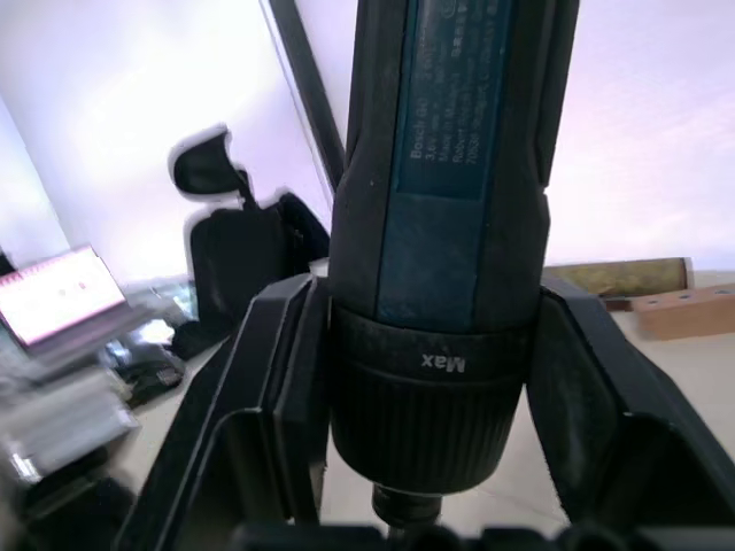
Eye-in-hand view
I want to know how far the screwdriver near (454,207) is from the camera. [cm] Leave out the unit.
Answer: 6.9
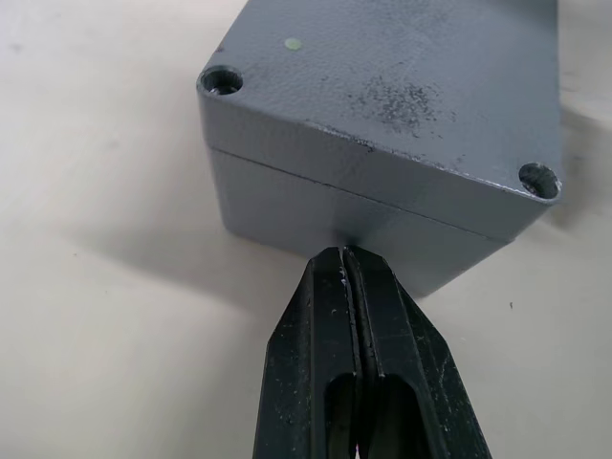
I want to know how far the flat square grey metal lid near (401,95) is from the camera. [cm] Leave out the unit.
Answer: 8.3
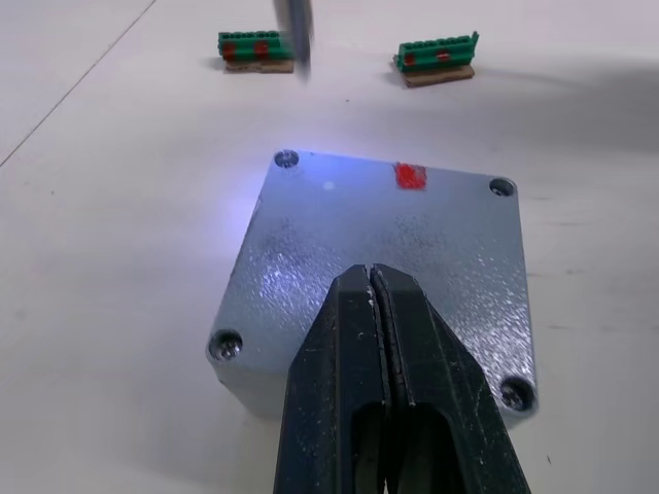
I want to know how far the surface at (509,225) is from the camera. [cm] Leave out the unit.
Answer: 11.2
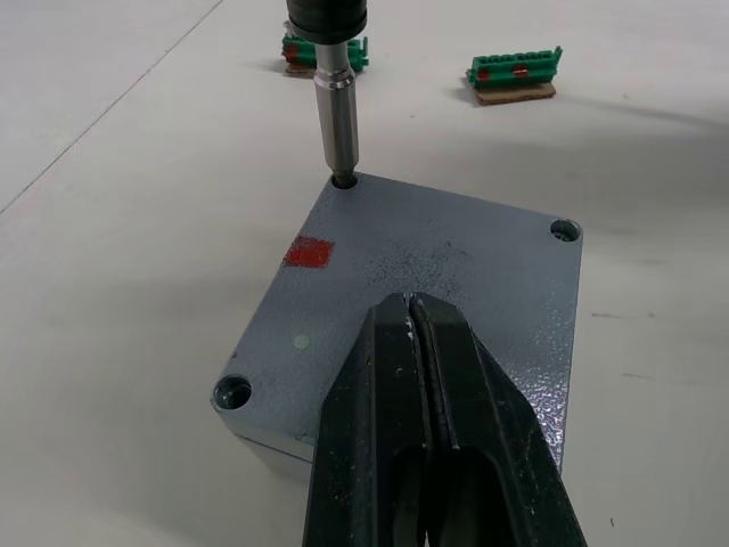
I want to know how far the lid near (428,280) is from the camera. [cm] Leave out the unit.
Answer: 10.7
